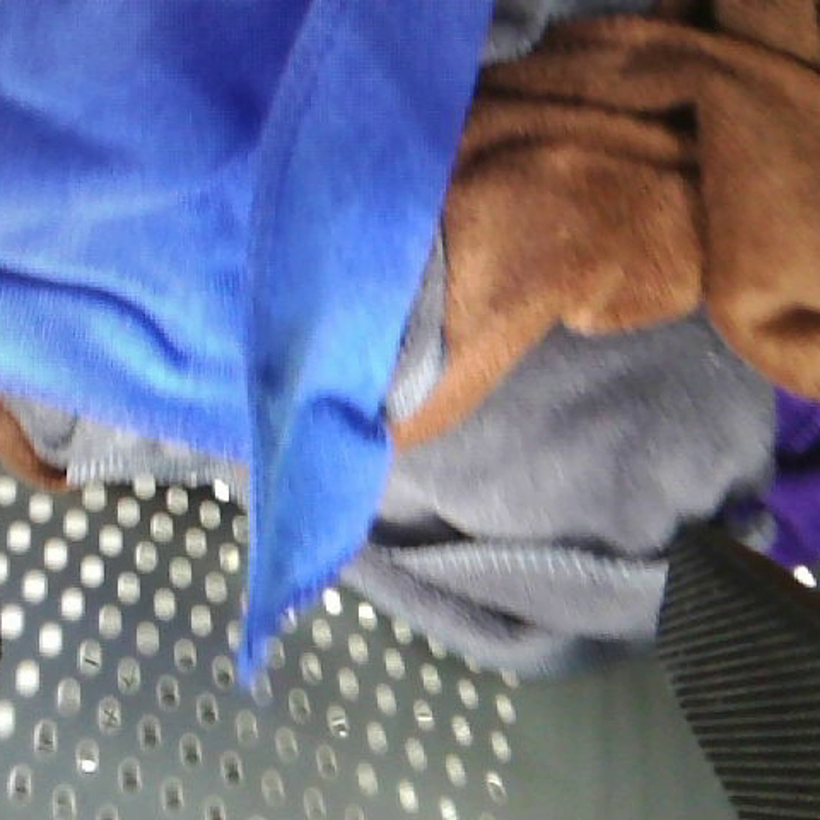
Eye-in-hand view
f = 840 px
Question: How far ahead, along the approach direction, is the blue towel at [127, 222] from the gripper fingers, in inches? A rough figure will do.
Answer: Around 3 inches

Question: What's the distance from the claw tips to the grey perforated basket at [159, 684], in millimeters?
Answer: Around 104 millimeters

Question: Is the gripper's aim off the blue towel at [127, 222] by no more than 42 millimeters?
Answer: No

